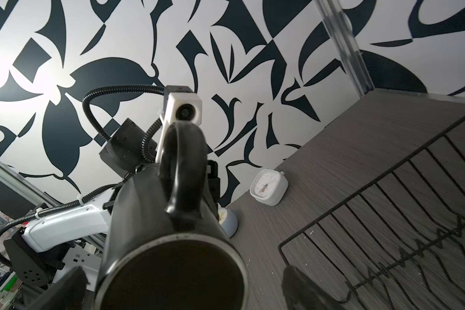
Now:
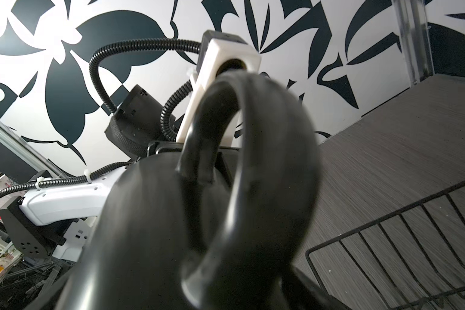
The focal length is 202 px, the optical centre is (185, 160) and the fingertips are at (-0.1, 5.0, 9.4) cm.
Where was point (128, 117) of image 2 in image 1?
[120, 142]
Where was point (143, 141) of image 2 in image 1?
[131, 161]
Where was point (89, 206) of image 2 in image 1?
[84, 225]
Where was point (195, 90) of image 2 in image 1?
[164, 124]
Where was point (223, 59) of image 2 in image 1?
[178, 105]
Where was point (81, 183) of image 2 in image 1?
[75, 207]
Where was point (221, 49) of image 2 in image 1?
[176, 99]
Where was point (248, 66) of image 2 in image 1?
[196, 108]
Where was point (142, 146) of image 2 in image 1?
[131, 165]
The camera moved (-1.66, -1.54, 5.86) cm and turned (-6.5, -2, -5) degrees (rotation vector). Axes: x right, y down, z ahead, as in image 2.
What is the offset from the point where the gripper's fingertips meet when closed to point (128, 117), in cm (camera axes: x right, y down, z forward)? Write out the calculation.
In image 1: (120, 142)
Lens distortion: small
Without the rotation = (120, 142) rotated by (6.5, 2, 5) degrees = (129, 114)
Disparity in y = 114 - 117 = -3 px, too small to triangulate
Estimated depth ≈ 21.1 cm
Right of the camera ≈ -5.9 cm
Down from the camera ≈ -4.2 cm
Offset = (right, down, depth) - fingertips = (-5.9, -4.2, 21.1) - (-0.1, 5.0, 9.4) = (-5.8, -9.2, 11.7) cm
Between the fingers? no
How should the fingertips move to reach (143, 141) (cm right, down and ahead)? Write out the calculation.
In image 1: (131, 161)
Lens distortion: small
Without the rotation = (131, 161) rotated by (6.5, 2, 5) degrees = (139, 134)
Disparity in y = 134 - 141 = -7 px, too small to triangulate
Estimated depth ≈ 21.0 cm
Right of the camera = (x - centre x) * depth / focal length = (143 - 185) * 21.0 / 202 = -4.4 cm
Down from the camera = (y - centre y) * depth / focal length = (141 - 160) * 21.0 / 202 = -2.0 cm
Offset = (right, down, depth) - fingertips = (-4.4, -2.0, 21.0) - (-0.1, 5.0, 9.4) = (-4.3, -7.0, 11.6) cm
Between the fingers? no
